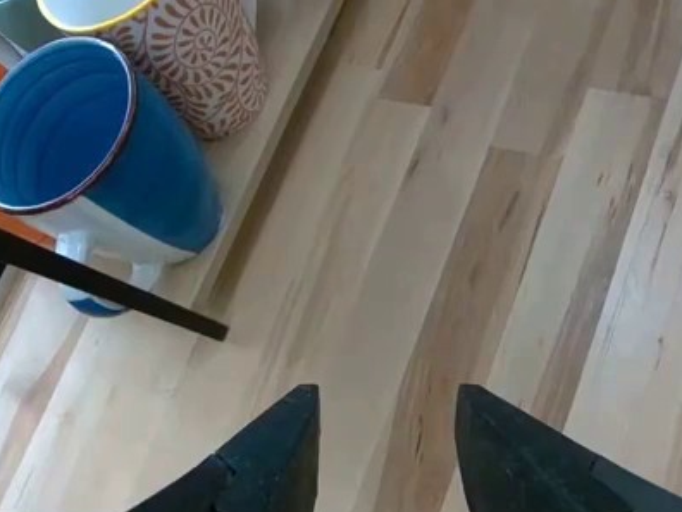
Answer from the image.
Query: Does the blue mug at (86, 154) measure less than 3 cm in width?
Result: No.
Query: Which direction on screen, down or up, brings the blue mug to the handle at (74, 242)?
Result: Down.
Query: If the camera stays put, does the blue mug need to go right or left to end up horizontally centred?
Result: Right.
